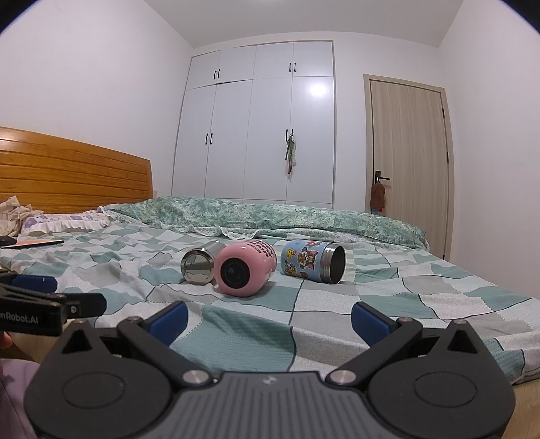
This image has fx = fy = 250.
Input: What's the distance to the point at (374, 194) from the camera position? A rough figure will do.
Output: 2.1 m
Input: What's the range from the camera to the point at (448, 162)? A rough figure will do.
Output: 1.9 m
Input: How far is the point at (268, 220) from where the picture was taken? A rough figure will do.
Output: 1.2 m
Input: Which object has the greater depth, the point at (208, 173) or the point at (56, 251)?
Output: the point at (208, 173)
